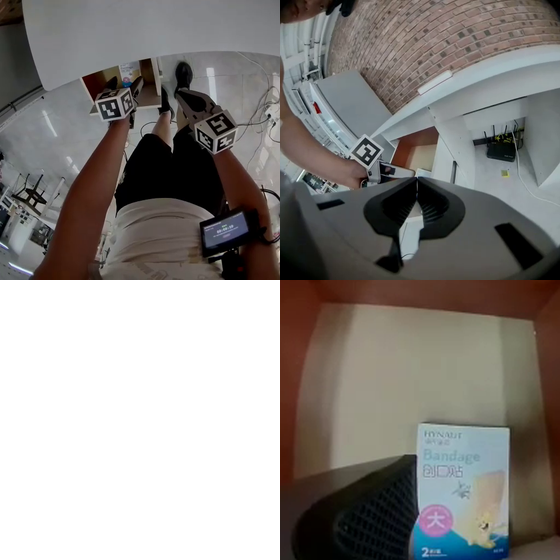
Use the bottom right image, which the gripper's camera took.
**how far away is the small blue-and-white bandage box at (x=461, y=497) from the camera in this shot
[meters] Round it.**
0.20 m.

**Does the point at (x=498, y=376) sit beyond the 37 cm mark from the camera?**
No.

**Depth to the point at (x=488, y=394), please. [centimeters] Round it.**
22 cm.

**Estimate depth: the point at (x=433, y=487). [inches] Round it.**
8 in.

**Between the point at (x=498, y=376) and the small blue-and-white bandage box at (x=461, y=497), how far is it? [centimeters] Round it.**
13 cm.

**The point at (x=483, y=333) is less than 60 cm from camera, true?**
Yes.

